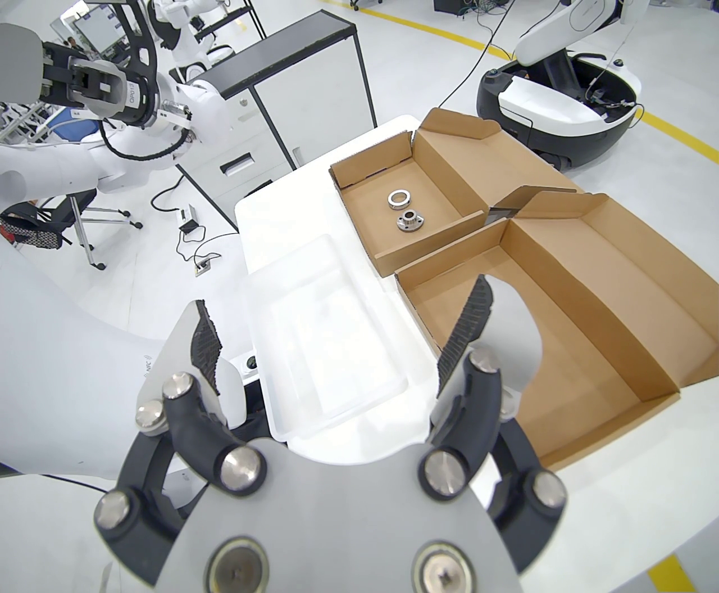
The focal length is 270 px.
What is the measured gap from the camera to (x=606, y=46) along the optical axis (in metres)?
1.235

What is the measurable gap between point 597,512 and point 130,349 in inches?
26.09

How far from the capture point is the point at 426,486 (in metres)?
0.054

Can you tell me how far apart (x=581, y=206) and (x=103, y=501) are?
2.310ft

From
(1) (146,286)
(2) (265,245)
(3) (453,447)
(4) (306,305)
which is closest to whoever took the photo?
(3) (453,447)

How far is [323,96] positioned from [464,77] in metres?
1.835

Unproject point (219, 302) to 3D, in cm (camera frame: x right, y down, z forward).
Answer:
(-78.8, 10.1, 164.4)

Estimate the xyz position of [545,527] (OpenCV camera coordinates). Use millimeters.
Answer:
(44, 53, 54)

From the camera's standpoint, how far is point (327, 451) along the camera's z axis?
1.346ft

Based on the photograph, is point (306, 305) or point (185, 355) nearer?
point (185, 355)

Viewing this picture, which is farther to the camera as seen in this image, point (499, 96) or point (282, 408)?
point (499, 96)

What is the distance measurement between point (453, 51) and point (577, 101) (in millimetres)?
1663

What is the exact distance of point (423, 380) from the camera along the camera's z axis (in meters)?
0.421

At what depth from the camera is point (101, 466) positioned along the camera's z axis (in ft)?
1.133

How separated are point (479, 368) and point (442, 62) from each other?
3.063 meters

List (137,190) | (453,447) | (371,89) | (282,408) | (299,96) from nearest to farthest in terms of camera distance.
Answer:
(453,447), (282,408), (299,96), (371,89), (137,190)

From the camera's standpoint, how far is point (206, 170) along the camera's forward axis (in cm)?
100.8

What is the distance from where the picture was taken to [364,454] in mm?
394

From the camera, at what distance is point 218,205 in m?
1.147

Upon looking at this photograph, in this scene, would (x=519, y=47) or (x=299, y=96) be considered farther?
(x=519, y=47)

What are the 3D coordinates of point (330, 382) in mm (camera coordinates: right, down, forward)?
(-32, 165, 462)

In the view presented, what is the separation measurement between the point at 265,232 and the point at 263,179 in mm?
521

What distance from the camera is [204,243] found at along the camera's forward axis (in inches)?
78.25
